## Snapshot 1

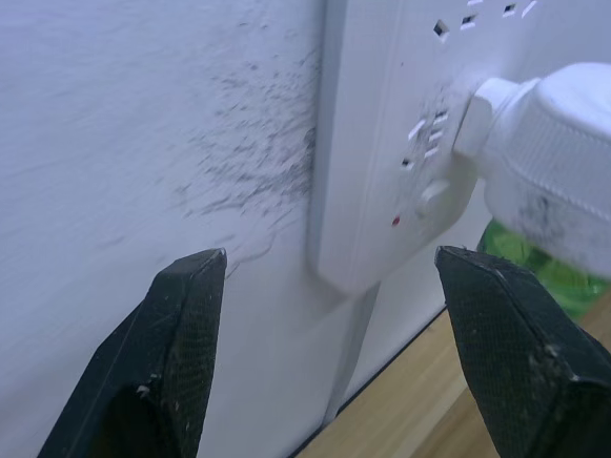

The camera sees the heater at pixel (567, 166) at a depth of 11 centimeters.
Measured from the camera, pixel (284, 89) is 12 centimeters away.
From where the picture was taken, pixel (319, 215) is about 15 centimeters away.
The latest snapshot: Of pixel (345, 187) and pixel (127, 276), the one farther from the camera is pixel (345, 187).
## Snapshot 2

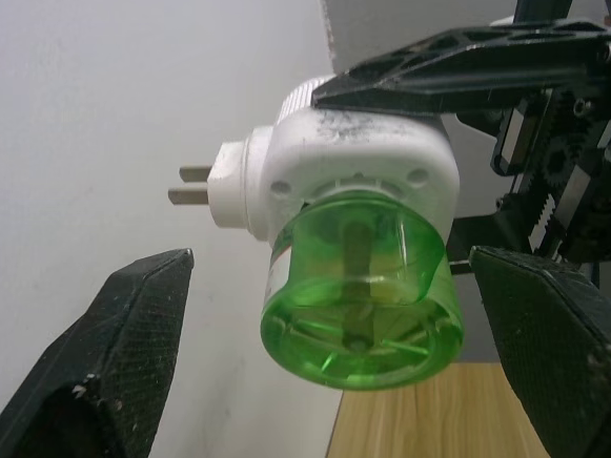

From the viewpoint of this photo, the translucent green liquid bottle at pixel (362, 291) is 8 centimeters away.
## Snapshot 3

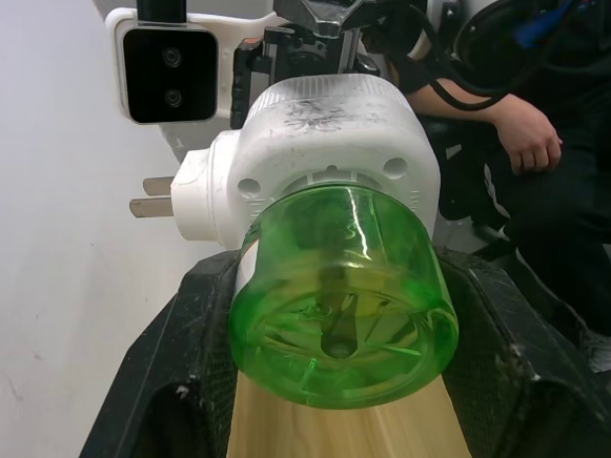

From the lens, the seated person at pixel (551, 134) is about 79 centimeters away.
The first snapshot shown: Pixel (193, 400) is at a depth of 7 centimeters.
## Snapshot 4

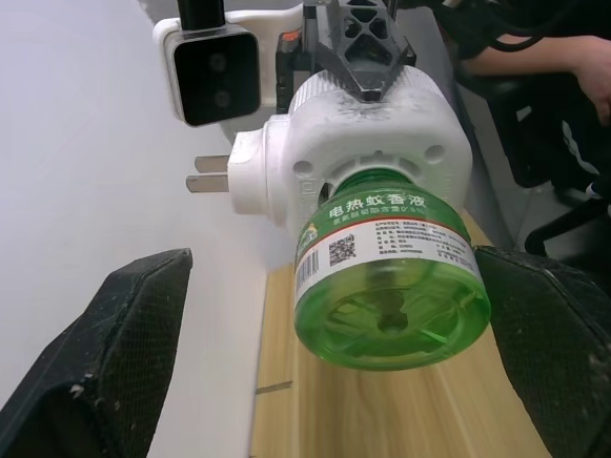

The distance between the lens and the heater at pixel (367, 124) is 11 centimeters.
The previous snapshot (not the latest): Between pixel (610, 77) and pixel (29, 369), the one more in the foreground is pixel (29, 369).
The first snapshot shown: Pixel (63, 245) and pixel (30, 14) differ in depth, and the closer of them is pixel (30, 14).
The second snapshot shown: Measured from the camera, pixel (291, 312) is 9 centimeters away.
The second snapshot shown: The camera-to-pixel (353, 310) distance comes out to 9 centimeters.
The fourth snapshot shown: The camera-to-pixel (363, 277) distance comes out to 8 centimeters.
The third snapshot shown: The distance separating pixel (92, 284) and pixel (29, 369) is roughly 11 centimeters.
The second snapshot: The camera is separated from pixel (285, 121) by 10 centimeters.
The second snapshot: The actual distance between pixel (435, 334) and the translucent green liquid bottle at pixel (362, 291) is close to 2 centimeters.
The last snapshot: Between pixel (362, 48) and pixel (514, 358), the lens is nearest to pixel (514, 358).
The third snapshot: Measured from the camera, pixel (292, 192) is 9 centimeters away.
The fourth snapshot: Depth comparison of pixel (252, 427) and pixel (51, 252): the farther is pixel (252, 427).
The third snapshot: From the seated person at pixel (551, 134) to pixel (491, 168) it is 16 centimeters.
